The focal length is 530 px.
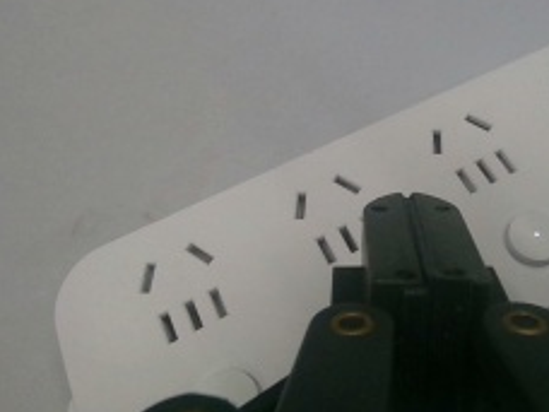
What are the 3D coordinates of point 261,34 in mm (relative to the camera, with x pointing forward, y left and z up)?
(207, 4, 67)

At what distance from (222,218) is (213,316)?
2.6 centimetres

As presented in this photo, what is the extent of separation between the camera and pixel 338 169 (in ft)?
0.465

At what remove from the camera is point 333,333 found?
7.0 cm

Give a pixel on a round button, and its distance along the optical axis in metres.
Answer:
[535, 237], 0.124 metres

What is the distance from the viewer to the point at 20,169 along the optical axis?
0.634 ft

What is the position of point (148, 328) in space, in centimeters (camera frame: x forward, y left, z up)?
(13.0, 2.9, -2.9)

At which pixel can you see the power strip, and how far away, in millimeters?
(239, 242), 137 millimeters

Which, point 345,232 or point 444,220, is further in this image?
point 345,232

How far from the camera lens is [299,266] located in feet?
0.431

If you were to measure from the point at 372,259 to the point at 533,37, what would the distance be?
0.157m

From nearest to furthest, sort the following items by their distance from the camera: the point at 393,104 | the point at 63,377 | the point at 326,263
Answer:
the point at 326,263 < the point at 63,377 < the point at 393,104

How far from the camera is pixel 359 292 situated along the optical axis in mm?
85

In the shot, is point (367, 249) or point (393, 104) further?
point (393, 104)

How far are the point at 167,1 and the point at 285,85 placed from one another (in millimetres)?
67

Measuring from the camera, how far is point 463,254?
79mm

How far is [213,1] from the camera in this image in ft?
0.717

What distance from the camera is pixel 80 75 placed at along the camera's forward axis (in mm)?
209

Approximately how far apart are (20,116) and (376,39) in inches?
5.30
